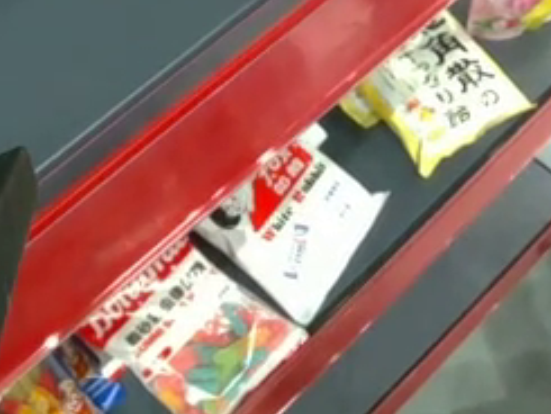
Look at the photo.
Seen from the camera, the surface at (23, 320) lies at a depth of 22.1 cm.
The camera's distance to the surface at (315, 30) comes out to 24.7 cm.
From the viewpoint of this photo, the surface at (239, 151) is 24.8 cm away.
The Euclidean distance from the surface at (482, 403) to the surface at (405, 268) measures 52.6 cm.
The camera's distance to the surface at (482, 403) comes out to 110.2 cm.
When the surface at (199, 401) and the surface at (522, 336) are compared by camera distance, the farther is the surface at (522, 336).
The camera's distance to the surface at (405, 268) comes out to 67.2 cm.
